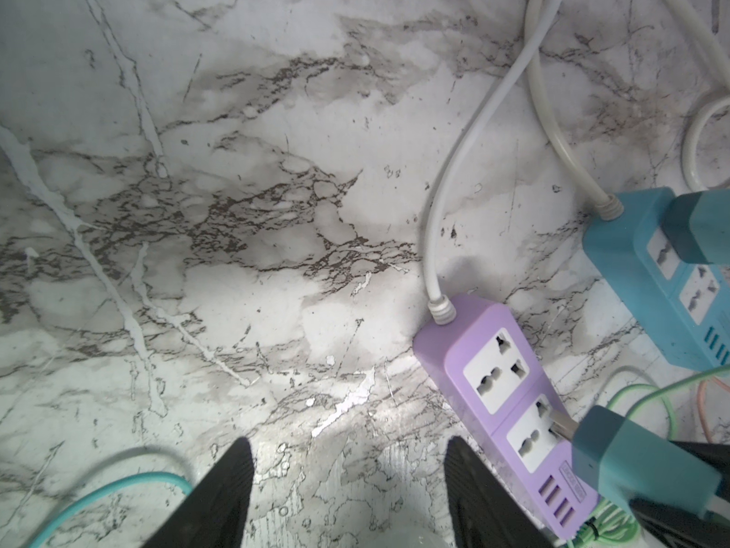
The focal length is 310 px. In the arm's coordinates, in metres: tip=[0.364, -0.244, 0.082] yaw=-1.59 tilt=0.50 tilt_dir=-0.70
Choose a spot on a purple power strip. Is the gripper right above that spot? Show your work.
Purple power strip: at (560, 499)
Spot straight below the gripper: (299, 371)
Gap right in the image ≈ 0.151 m
Gap up in the image ≈ -0.081 m
Image right, in the arm's axes = (cos(yaw), sin(yaw)) = (cos(-1.59), sin(-1.59)) = (-0.019, -1.000)
Image up, in the arm's axes = (-sin(yaw), cos(yaw)) = (1.000, -0.019)
Move = gap right × image right + gap up × image up = 0.151 × (-0.019, -1.000) + (-0.081) × (1.000, -0.019) = (-0.084, -0.149) m
Target = tip + move = (0.364, -0.244) + (-0.084, -0.149) = (0.280, -0.393) m
Length of the move = √((-0.084)² + (-0.149)²) = 0.171 m
Lined up (within 0.02 m)? 0.171 ≥ 0.02, so no
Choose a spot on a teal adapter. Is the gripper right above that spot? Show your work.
Teal adapter: at (627, 463)
Spot straight below the gripper: (299, 371)
Gap right in the image ≈ 0.122 m
Gap up in the image ≈ -0.025 m
Image right, in the arm's axes = (cos(yaw), sin(yaw)) = (cos(-1.59), sin(-1.59)) = (-0.019, -1.000)
Image up, in the arm's axes = (-sin(yaw), cos(yaw)) = (1.000, -0.019)
Move = gap right × image right + gap up × image up = 0.122 × (-0.019, -1.000) + (-0.025) × (1.000, -0.019) = (-0.027, -0.122) m
Target = tip + move = (0.364, -0.244) + (-0.027, -0.122) = (0.337, -0.366) m
Length of the move = √((-0.027)² + (-0.122)²) = 0.125 m
Lined up (within 0.02 m)? 0.125 ≥ 0.02, so no
